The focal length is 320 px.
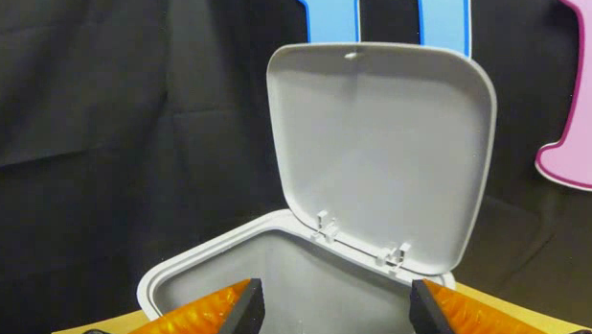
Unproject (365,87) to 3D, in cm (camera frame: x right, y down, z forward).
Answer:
(4.6, -6.0, 19.6)

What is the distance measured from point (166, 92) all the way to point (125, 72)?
0.390 feet

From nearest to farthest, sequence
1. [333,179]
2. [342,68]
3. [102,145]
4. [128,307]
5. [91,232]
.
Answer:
[342,68], [333,179], [102,145], [91,232], [128,307]

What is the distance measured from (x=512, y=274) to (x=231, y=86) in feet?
2.512

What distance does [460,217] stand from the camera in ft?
0.600

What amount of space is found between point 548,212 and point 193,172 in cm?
74.5

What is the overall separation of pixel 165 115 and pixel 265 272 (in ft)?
1.703

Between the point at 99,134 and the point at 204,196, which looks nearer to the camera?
the point at 99,134

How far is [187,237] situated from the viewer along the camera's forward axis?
0.746 metres

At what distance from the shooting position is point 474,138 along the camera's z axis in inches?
6.15

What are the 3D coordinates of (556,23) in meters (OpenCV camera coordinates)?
(0.289, -0.188, 0.216)

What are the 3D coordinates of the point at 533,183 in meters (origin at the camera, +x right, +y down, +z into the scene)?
(0.312, 0.026, 0.319)

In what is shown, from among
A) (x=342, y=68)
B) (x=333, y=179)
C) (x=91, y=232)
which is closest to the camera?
(x=342, y=68)

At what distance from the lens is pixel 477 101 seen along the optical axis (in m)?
0.146

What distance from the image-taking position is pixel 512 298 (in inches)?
16.11

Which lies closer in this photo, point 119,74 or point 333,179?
point 333,179

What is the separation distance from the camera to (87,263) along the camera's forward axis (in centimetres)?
78.2

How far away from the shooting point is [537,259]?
0.345 metres

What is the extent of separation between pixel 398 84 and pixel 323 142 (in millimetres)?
88

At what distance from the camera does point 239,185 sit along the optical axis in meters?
0.826

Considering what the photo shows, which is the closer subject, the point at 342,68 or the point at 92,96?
the point at 342,68

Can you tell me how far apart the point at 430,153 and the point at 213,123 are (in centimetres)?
63.0

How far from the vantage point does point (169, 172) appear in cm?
70.8
